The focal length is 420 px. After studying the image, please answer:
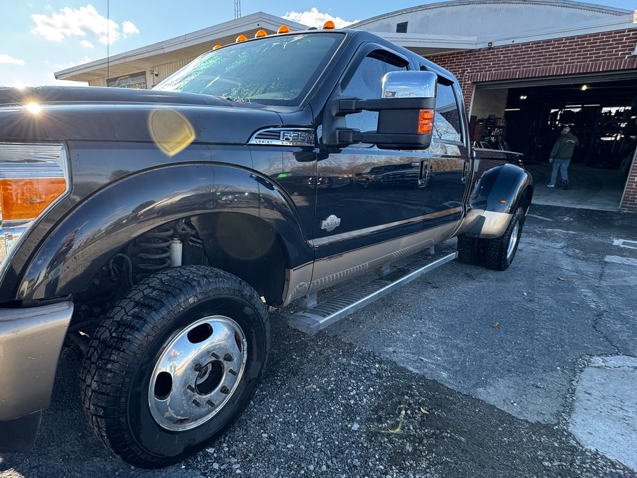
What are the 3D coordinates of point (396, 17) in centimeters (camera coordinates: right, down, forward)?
(322, -966, 1923)

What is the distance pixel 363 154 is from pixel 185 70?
5.25 feet

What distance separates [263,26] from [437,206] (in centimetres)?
728

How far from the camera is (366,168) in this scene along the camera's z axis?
2487mm

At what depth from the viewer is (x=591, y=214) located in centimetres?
990

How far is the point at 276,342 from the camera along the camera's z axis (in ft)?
9.72

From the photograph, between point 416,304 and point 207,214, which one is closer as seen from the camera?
point 207,214

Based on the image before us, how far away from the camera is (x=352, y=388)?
2.47 metres

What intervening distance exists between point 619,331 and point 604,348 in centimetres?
47

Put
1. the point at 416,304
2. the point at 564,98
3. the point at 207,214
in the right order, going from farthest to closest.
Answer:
the point at 564,98 → the point at 416,304 → the point at 207,214

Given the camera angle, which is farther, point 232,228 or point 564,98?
point 564,98

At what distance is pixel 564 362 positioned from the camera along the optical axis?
3.09 m

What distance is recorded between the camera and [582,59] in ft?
32.5

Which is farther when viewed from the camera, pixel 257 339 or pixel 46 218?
pixel 257 339

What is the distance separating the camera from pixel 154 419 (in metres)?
1.59

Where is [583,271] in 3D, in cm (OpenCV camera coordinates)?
(317, 41, 554)

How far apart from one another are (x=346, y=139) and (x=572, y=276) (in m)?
4.29

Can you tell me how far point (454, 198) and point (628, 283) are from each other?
2.68 metres

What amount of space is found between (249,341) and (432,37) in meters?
10.7

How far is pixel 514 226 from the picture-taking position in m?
5.18

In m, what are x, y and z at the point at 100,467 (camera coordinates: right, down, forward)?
(-0.96, 1.01, 1.68)

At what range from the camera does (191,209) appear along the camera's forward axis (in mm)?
1570

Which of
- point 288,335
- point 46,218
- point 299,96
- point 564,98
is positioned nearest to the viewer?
point 46,218
